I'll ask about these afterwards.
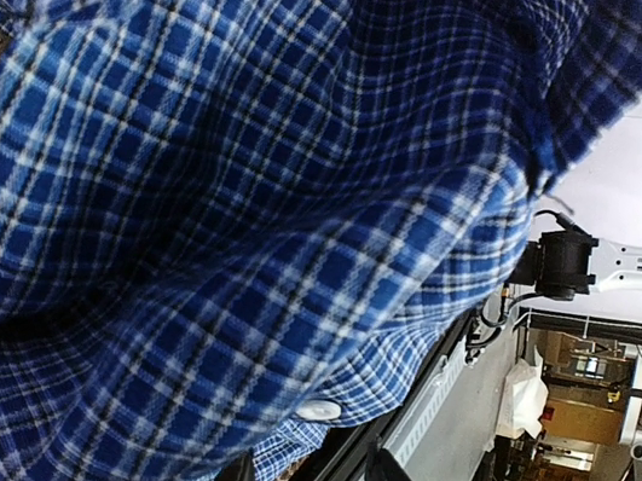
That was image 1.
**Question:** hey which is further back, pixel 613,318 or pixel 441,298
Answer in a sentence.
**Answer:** It's pixel 613,318.

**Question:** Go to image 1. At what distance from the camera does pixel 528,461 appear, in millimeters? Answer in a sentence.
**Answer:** I'd say 3434 mm.

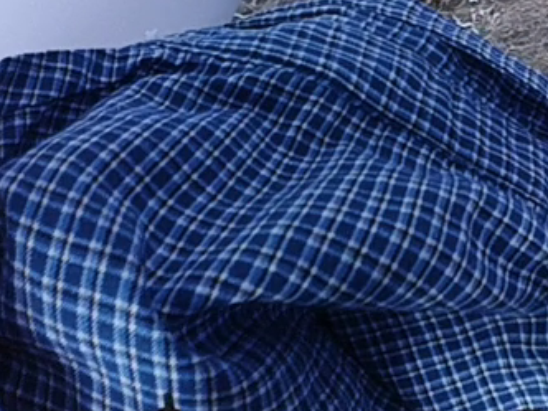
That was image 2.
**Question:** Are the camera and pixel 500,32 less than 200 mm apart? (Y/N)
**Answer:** N

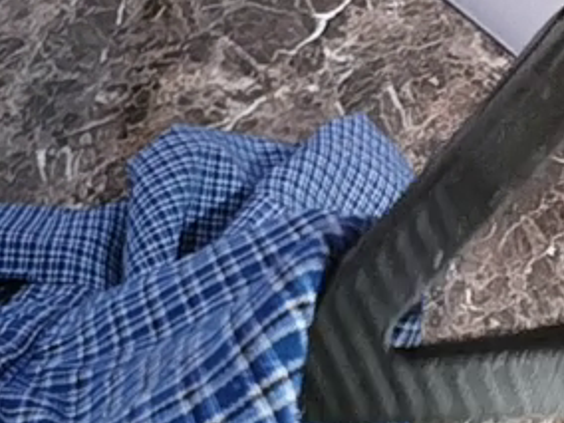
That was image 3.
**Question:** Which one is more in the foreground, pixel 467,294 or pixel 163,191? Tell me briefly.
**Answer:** pixel 163,191

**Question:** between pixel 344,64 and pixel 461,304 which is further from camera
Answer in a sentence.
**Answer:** Pixel 344,64 is farther.

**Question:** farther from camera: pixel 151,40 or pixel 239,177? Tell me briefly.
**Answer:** Pixel 151,40, by depth.

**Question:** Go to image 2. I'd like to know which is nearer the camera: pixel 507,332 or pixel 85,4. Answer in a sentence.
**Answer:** It looks like pixel 507,332 is nearer.

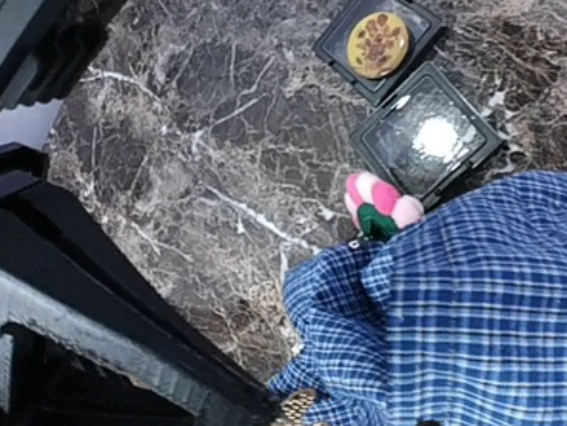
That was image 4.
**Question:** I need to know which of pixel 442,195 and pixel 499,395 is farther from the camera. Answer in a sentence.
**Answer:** Pixel 442,195 is the farther one.

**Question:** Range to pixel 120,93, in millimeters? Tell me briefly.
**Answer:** Approximately 486 mm.

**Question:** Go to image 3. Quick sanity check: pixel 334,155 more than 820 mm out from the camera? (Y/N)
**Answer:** N

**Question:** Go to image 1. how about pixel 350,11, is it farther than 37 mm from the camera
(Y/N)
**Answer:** Y

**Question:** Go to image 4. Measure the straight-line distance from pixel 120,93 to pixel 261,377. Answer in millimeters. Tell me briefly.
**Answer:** ~299 mm

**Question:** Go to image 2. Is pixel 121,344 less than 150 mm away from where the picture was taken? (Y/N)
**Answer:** Y

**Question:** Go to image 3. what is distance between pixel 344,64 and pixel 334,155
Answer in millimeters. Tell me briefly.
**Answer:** 169 mm

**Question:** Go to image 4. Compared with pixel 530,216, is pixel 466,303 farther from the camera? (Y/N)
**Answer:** N

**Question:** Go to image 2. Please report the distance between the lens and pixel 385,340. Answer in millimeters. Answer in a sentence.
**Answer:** The camera is 157 mm from pixel 385,340.

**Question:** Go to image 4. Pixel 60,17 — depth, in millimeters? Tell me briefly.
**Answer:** Roughly 92 mm from the viewpoint.

